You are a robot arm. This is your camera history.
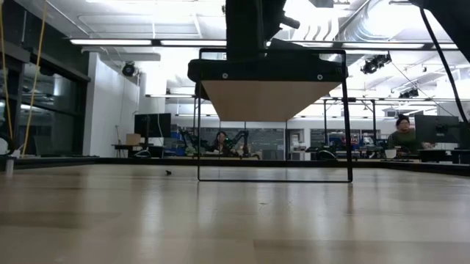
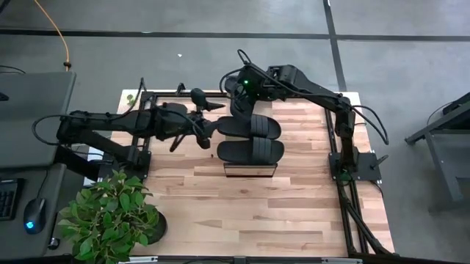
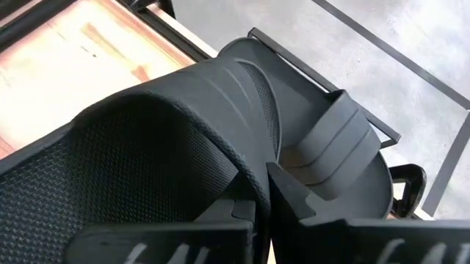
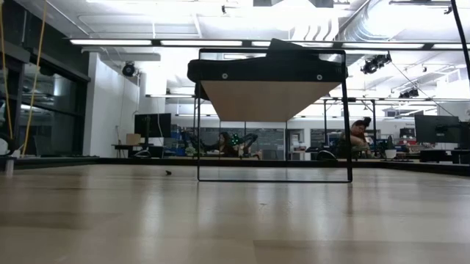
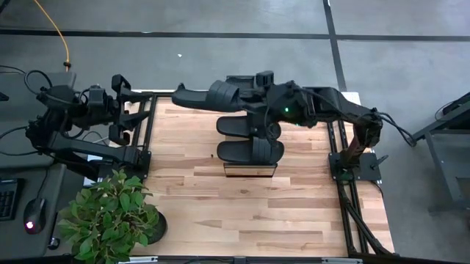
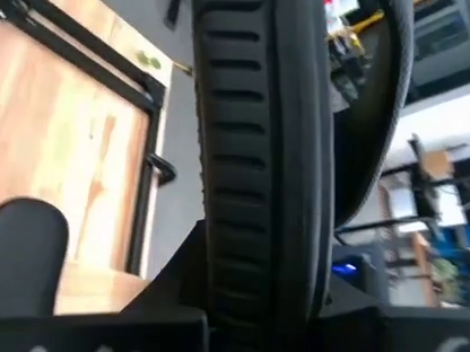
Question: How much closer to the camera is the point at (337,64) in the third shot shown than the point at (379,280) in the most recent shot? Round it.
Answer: 1.21 meters

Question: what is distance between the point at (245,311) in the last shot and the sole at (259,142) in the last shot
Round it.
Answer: 0.03 meters

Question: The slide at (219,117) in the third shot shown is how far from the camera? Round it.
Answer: 0.08 meters

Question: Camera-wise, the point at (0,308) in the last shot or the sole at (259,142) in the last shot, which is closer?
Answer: The sole at (259,142) in the last shot

